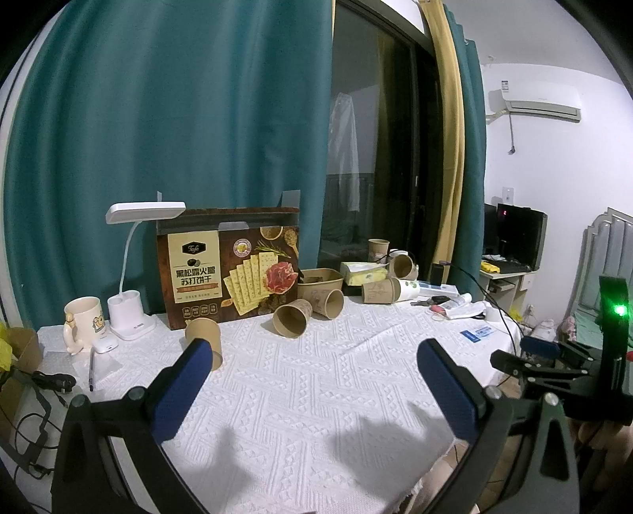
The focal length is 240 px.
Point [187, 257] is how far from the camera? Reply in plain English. Point [187, 257] sits 458 mm from the camera.
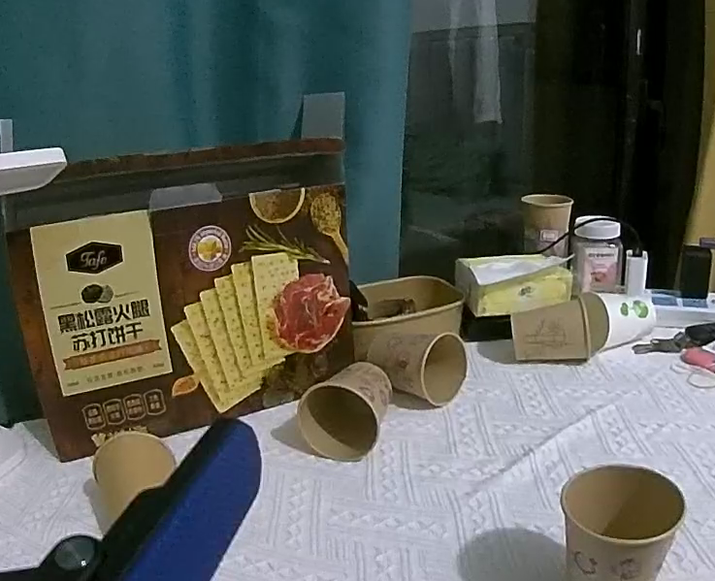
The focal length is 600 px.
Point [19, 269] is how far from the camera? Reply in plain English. Point [19, 269] sits 452 mm from the camera.
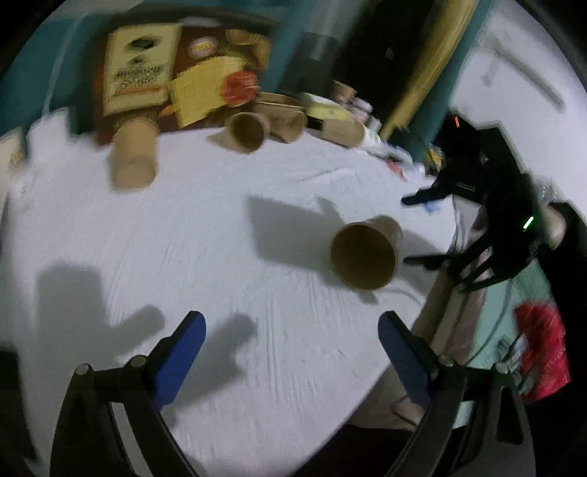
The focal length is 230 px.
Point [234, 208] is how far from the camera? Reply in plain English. Point [234, 208] sits 262 mm from the camera.
